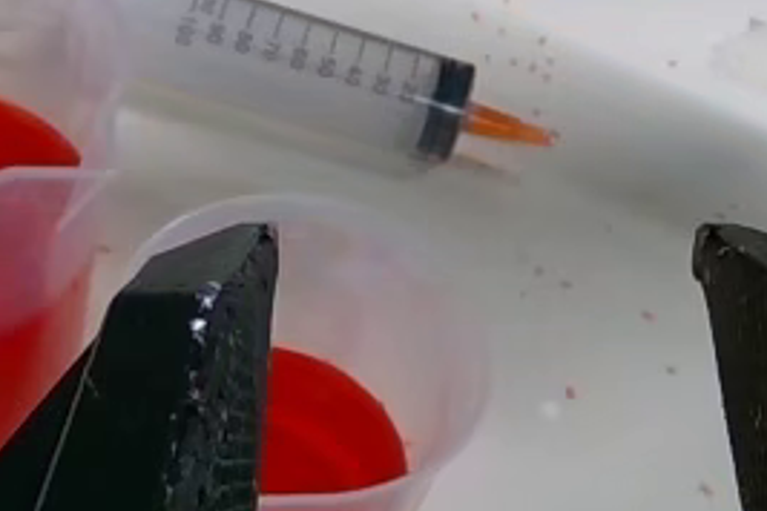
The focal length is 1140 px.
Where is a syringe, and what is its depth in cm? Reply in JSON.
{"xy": [225, 47], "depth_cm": 37.4}
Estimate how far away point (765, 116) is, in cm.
47.2
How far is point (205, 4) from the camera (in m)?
0.378
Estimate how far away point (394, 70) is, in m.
0.381
